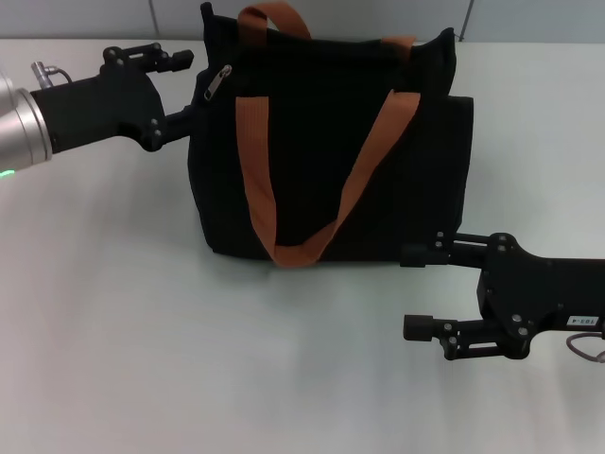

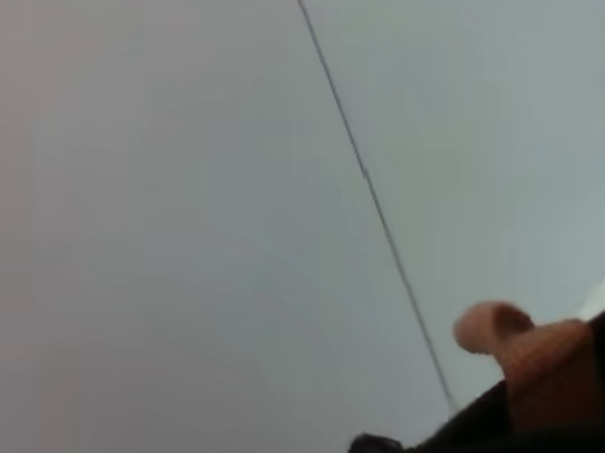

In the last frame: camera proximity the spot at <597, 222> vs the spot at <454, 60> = the spot at <454, 60>
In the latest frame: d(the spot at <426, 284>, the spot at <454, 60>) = 142 mm
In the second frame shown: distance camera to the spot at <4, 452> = 377 mm
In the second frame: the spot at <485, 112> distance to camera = 652 mm
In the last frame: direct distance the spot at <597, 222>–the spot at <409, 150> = 234 mm
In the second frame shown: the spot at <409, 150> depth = 585 mm
